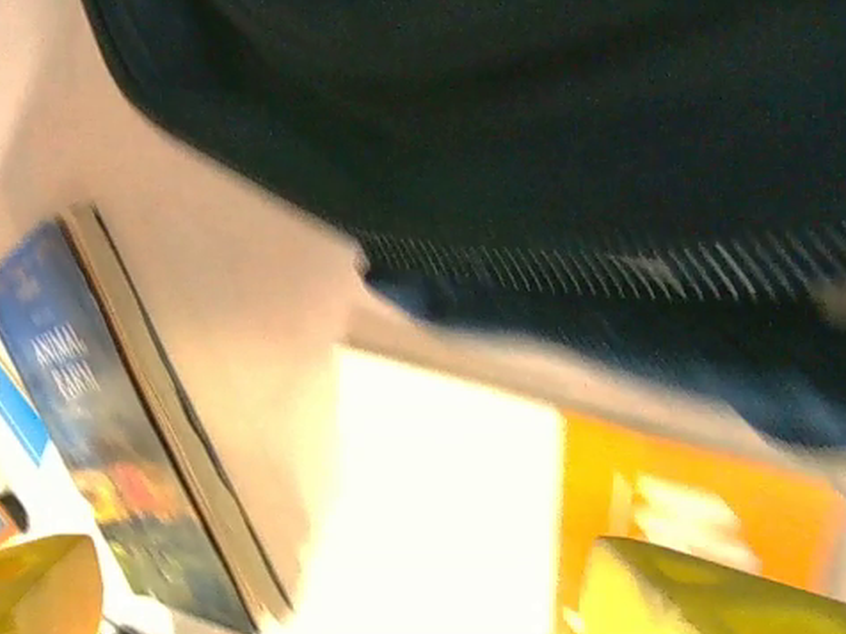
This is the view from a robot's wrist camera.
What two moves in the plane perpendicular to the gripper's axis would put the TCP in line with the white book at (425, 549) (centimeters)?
Go 3.0 cm right and 10.8 cm down.

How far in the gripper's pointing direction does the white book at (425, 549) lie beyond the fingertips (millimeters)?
Something like 113 mm.

